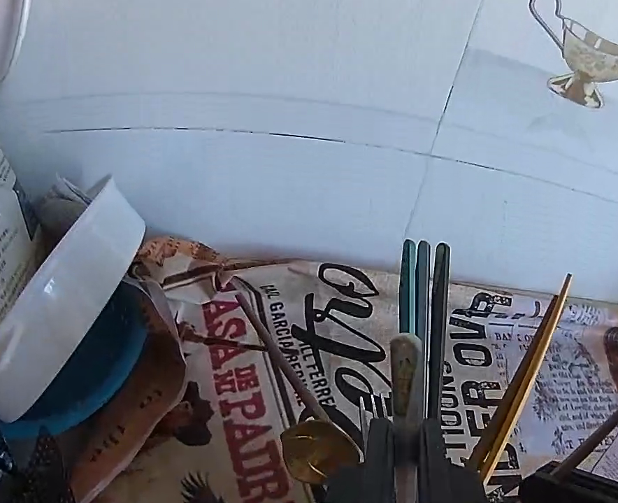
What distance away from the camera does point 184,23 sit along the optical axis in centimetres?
26.7

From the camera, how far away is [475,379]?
0.363m

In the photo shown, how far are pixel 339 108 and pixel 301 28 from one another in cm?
6.8

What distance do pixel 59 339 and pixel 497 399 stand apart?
354mm

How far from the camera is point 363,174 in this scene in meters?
0.340

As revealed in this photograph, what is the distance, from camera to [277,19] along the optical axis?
0.873 feet

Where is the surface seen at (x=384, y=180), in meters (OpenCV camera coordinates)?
(0.059, -0.058, 0.341)

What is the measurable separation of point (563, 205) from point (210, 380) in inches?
13.59

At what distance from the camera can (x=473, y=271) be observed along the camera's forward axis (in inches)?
15.41

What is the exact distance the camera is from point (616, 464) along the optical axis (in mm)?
289

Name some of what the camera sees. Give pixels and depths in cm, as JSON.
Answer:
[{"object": "white tiled wall", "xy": [303, 50], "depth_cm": 28.0}, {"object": "pale white-handled utensil", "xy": [408, 375], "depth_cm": 10.9}, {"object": "tipped white tub", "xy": [59, 308], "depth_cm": 20.5}]

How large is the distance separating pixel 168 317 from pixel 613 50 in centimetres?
38.8

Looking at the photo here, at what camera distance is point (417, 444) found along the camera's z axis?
10.2 cm

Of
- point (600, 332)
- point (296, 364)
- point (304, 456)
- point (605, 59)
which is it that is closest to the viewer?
point (304, 456)

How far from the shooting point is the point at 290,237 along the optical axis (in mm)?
379

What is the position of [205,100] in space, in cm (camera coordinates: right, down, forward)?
(-8.1, -11.4, 30.5)

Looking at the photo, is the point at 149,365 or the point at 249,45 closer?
the point at 249,45

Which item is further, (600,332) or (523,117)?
(600,332)
